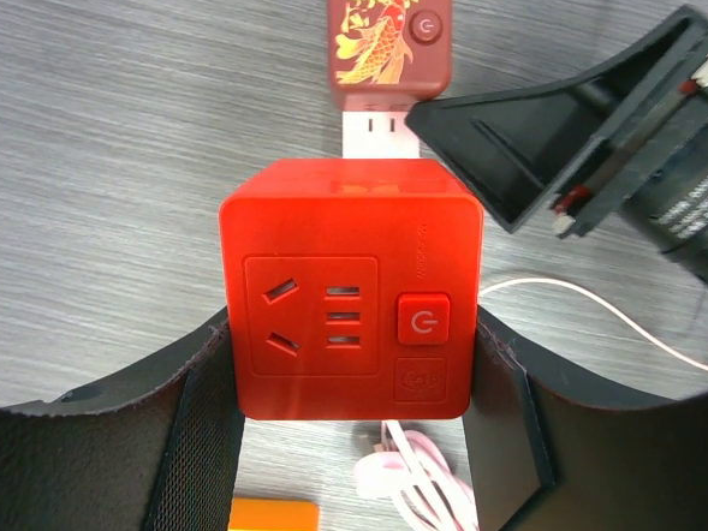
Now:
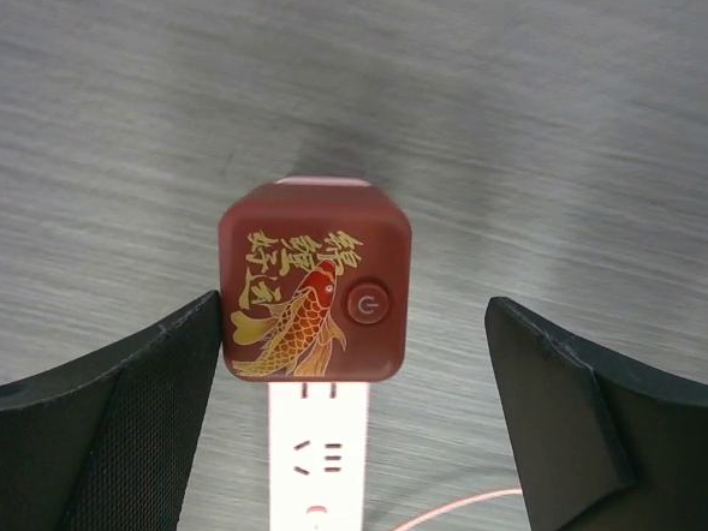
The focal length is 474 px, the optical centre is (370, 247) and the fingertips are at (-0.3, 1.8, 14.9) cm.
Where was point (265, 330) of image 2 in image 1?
[358, 48]
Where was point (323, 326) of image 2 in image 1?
[397, 44]
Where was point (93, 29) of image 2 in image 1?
out of view
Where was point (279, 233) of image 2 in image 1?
out of view
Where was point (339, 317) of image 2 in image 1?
[407, 38]
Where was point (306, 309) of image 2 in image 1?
[386, 32]
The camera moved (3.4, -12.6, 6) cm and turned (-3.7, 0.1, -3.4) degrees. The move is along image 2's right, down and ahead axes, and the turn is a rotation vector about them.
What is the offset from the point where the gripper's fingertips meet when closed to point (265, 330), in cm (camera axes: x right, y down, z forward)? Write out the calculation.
Match in image 1: (358, 48)
Lens distortion: small
With the camera's turn undone = (358, 48) rotated by (3.7, -0.1, 3.4) degrees = (370, 11)
Disparity in y = 11 - 330 = -319 px
Pixels from centre = 11 - 247 = -236 px
Depth = (focal length * move down - pixels from centre * move ahead) / disparity = (474 * (-12.6) - (-236) * 6) / (-319) = (-5972.4 - (-1416)) / (-319) = -4556.4 / (-319) = 14.3 cm
Right of the camera = (x - centre x) * depth / focal length = (265 - 370) * 14.3 / 474 = -3.2 cm
Down from the camera = (y - centre y) * depth / focal length = (330 - 247) * 14.3 / 474 = 2.5 cm
From the fingertips = (right, down, depth) - fingertips = (-3.2, 2.5, 14.3) - (-0.3, 1.8, 14.9) = (-2.9, 0.7, -0.6) cm
Is that point where the fingertips would close? maybe
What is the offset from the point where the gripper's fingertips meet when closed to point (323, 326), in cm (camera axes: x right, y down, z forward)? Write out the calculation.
Match in image 1: (397, 44)
Lens distortion: small
With the camera's turn undone = (397, 44) rotated by (3.7, -0.1, 3.4) degrees = (410, 9)
Disparity in y = 9 - 326 = -317 px
Pixels from centre = 9 - 247 = -238 px
Depth = (focal length * move down - pixels from centre * move ahead) / disparity = (474 * (-12.6) - (-238) * 6) / (-317) = (-5972.4 - (-1428)) / (-317) = -4544.4 / (-317) = 14.3 cm
Right of the camera = (x - centre x) * depth / focal length = (323 - 370) * 14.3 / 474 = -1.4 cm
Down from the camera = (y - centre y) * depth / focal length = (326 - 247) * 14.3 / 474 = 2.4 cm
From the fingertips = (right, down, depth) - fingertips = (-1.4, 2.4, 14.3) - (-0.3, 1.8, 14.9) = (-1.1, 0.6, -0.6) cm
Is that point where the fingertips would close? yes
